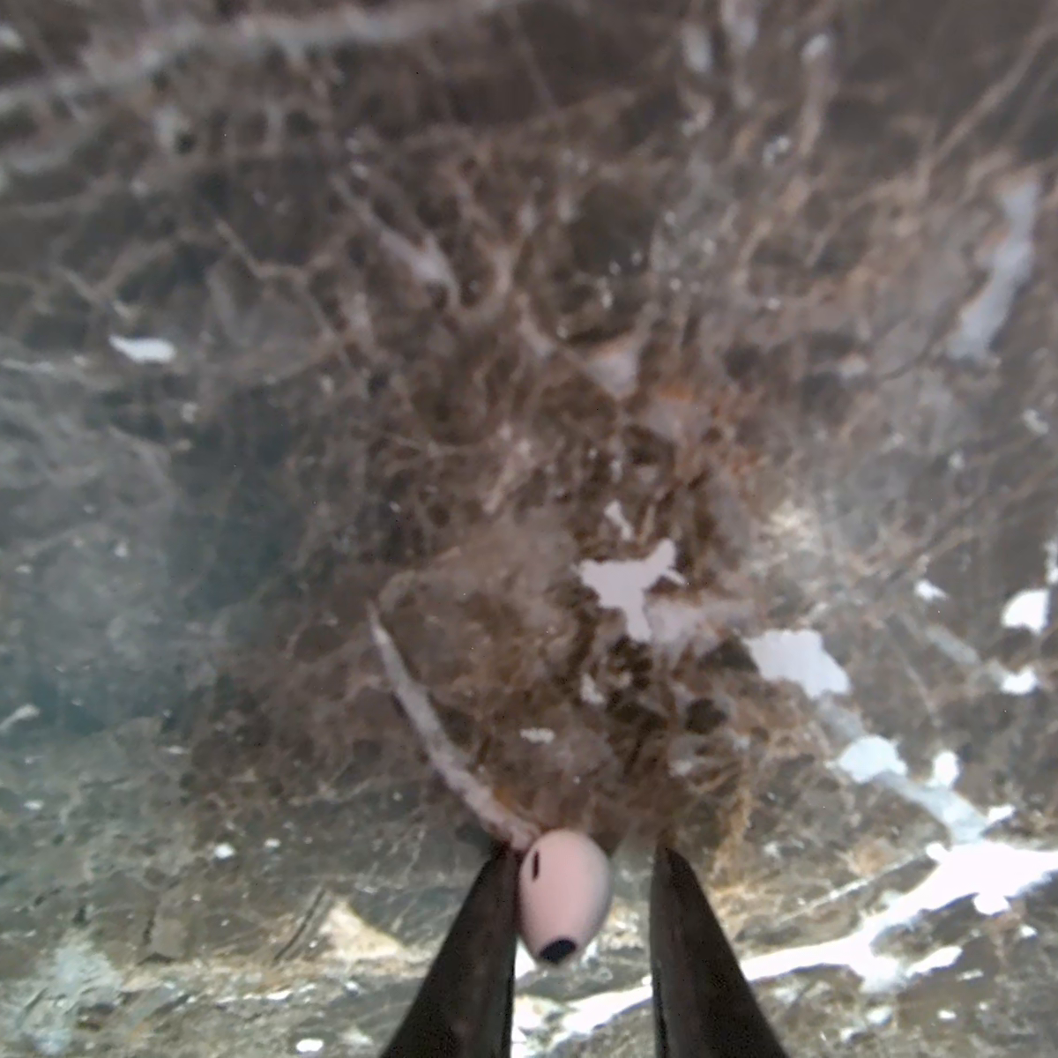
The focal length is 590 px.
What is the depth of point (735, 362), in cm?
6.2
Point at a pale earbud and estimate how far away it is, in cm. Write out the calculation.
Pixel: (565, 865)
Edges: (518, 897), (609, 897)
Size in the image = 609 - 518 = 91 px
Actual size ≈ 1.3 cm
Depth = focal length * actual size / size in the image = 590 * 1.3 / 91 = 8.4 cm
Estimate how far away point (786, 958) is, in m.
0.104
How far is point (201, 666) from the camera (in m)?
0.080
